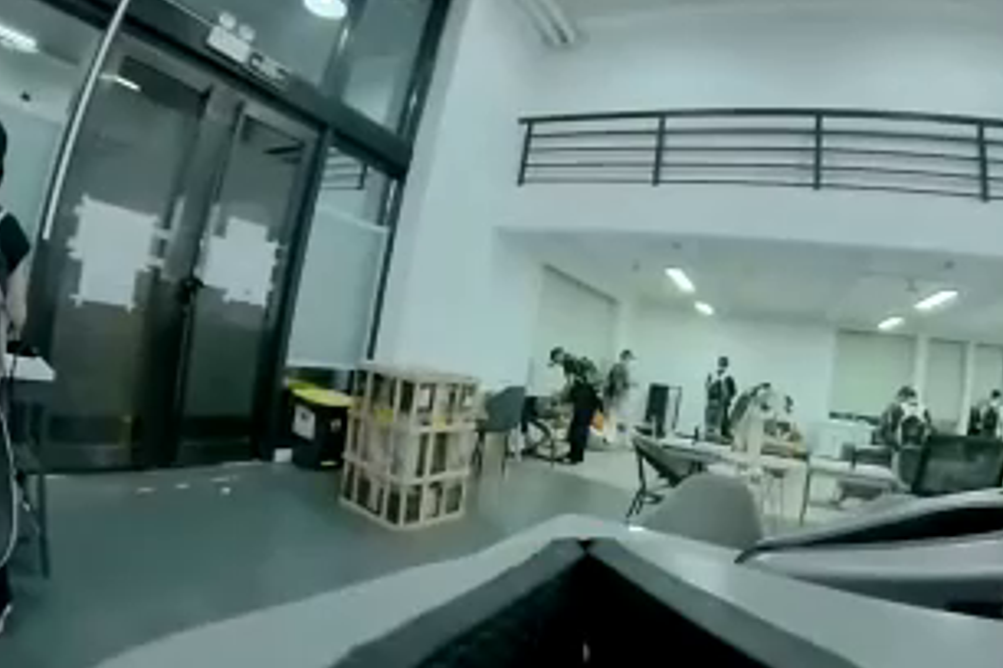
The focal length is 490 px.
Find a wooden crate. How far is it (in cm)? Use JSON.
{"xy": [408, 443], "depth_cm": 249.6}
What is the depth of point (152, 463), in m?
2.320
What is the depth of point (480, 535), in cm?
259.9
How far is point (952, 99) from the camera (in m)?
3.592
